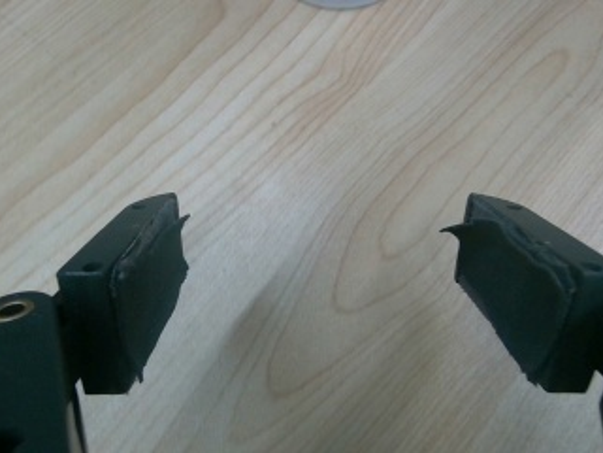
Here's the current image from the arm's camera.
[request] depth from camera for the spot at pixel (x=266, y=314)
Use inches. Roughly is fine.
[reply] 5 inches.
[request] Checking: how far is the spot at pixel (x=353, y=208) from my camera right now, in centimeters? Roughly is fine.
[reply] 13 centimeters.
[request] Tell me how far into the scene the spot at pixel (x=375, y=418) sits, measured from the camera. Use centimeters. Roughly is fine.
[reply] 11 centimeters.
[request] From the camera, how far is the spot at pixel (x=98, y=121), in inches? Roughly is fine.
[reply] 6 inches.
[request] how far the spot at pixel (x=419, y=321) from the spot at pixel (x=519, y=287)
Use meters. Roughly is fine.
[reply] 0.04 meters.
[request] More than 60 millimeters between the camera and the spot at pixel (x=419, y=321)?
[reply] Yes.
